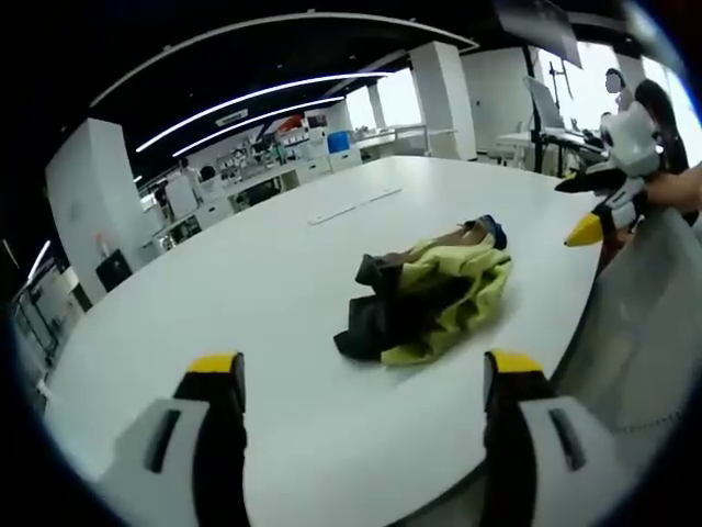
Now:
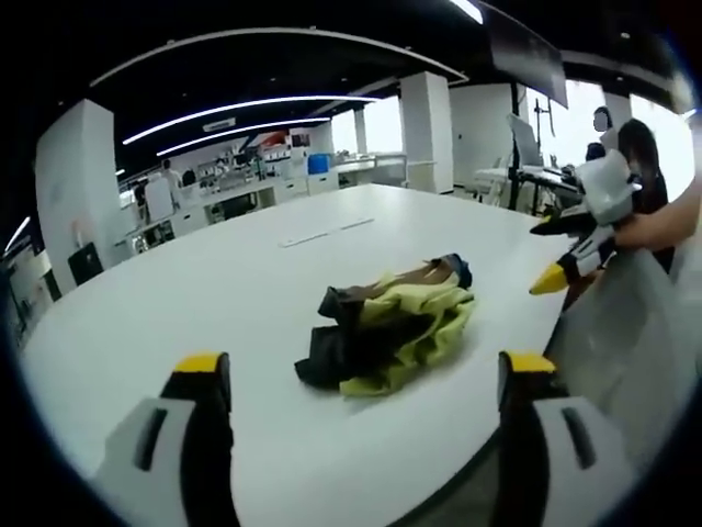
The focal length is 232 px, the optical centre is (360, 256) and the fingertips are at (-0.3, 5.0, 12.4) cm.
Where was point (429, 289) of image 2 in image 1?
[466, 250]
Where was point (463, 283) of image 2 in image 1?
[498, 245]
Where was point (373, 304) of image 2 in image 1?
[412, 268]
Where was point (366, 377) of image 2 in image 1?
[409, 344]
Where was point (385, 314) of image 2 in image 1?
[424, 278]
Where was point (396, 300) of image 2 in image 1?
[434, 262]
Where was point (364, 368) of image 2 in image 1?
[406, 335]
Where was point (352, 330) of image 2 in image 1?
[392, 297]
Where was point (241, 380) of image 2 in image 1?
[276, 363]
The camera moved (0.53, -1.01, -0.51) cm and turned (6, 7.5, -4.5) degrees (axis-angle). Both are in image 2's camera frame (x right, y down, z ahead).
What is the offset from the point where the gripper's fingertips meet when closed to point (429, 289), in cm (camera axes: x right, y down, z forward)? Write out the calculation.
Same point in image 1: (466, 250)
Lens distortion: small
Without the rotation = (466, 250) rotated by (-6, -7.5, 4.5) degrees = (431, 281)
Shift in y = 281 - 289 = -8 px, too small to triangulate
Estimated depth ≈ 23.2 cm
Right of the camera ≈ 7.1 cm
Down from the camera ≈ 3.4 cm
From the fingertips = (right, down, depth) - fingertips = (7.1, 3.4, 23.2) - (-0.3, 5.0, 12.4) = (7.4, -1.6, 10.8) cm
Between the fingers? no
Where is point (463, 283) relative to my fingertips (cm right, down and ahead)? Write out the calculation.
Same point in image 1: (498, 245)
Lens distortion: too large to triangulate
Estimated depth ≈ 29.6 cm
Right of the camera ≈ 14.2 cm
Down from the camera ≈ 3.7 cm
From the fingertips = (right, down, depth) - fingertips = (14.2, 3.7, 29.6) - (-0.3, 5.0, 12.4) = (14.5, -1.3, 17.2) cm
Between the fingers? no
